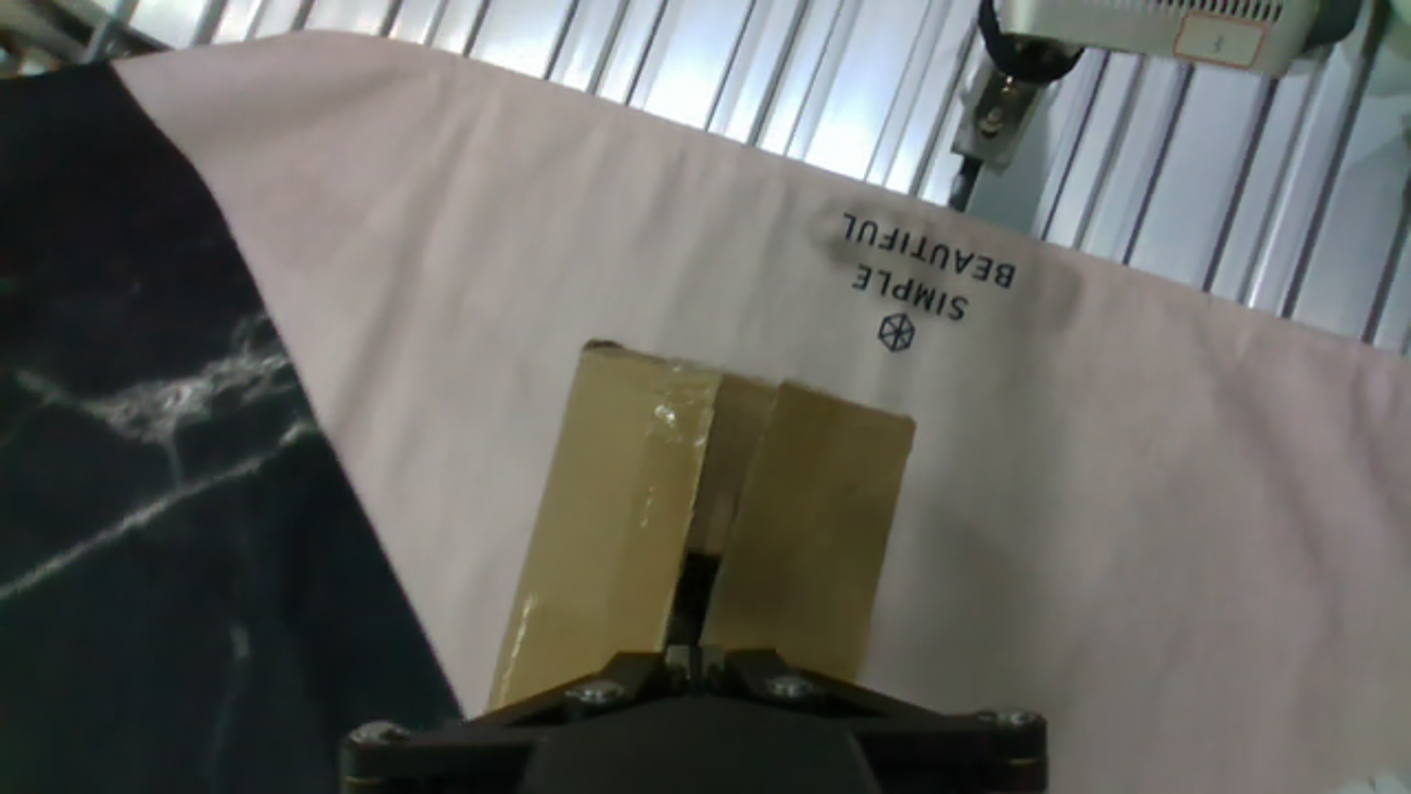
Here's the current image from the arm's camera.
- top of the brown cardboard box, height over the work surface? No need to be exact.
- 16 cm
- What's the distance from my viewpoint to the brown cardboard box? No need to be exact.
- 30 cm
